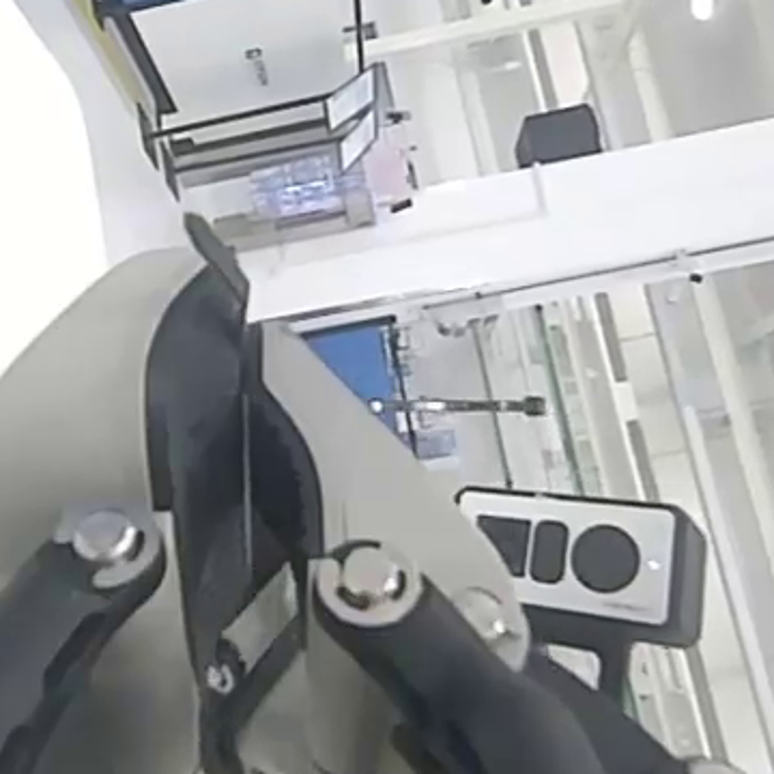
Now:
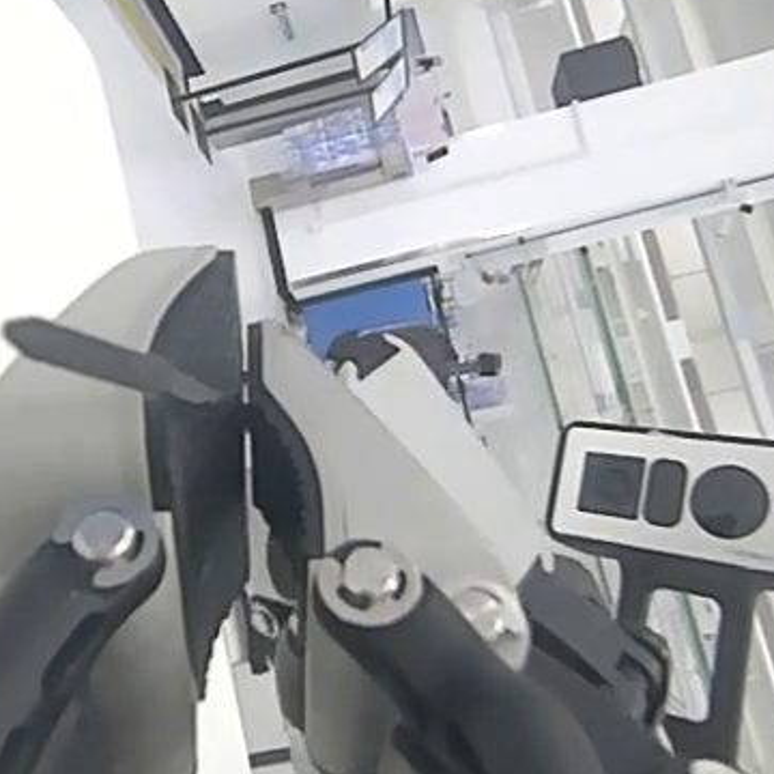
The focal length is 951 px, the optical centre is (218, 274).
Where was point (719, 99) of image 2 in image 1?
[674, 171]
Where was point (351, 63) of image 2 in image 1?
[322, 112]
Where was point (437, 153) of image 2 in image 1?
[401, 205]
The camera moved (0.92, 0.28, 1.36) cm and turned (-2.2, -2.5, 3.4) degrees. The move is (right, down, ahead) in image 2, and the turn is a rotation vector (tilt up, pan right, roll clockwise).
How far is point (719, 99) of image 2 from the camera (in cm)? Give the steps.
Same point in image 1: (674, 171)
Lens distortion: small
With the camera's turn undone = (674, 171) rotated by (2.2, 2.5, -3.4) degrees = (721, 102)
Disparity in y = 102 − 99 = 3 px, too small to triangulate
Estimated depth ≈ 307.8 cm
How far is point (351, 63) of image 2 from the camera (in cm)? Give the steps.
Same point in image 1: (322, 112)
Lens distortion: small
With the camera's turn undone = (322, 112) rotated by (2.2, 2.5, -3.4) degrees = (354, 66)
Disparity in x = 354 − 351 = 3 px, too small to triangulate
Estimated depth ≈ 318.4 cm
